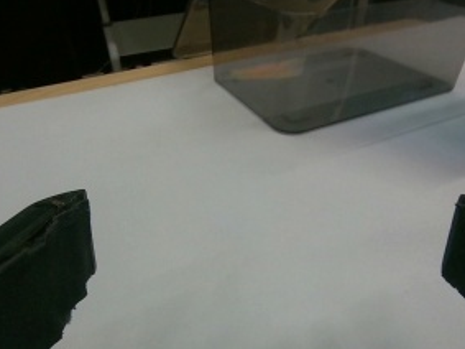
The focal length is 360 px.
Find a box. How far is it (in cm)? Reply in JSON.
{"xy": [326, 58], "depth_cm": 28.1}
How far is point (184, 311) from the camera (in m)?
0.182
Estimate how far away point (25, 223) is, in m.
0.074
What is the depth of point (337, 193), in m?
0.252
